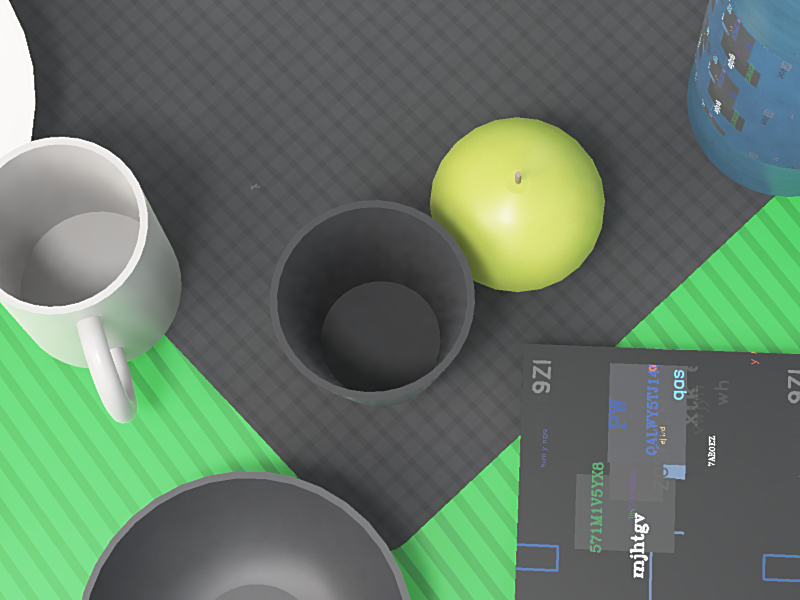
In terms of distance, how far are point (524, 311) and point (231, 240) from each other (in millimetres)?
131

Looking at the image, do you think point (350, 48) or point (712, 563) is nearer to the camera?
point (712, 563)

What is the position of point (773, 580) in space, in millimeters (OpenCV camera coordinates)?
(153, 115, 920)

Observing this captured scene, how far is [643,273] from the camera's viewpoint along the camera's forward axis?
966 millimetres

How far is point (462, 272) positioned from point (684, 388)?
0.381 ft

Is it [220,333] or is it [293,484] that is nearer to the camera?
[293,484]

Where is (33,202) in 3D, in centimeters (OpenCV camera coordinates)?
(-15.3, -4.1, 93.8)

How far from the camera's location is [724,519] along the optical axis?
92.7 centimetres

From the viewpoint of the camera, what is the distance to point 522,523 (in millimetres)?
930

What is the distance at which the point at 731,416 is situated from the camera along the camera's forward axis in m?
0.937

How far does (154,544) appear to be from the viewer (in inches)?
36.26

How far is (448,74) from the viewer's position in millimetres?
991

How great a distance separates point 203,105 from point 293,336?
0.139 meters

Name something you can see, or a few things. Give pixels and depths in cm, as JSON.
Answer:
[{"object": "mug", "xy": [80, 254], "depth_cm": 97.4}]

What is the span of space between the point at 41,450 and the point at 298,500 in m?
0.122

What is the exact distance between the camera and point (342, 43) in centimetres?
99.7

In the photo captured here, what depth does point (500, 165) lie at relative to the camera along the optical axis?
911 mm
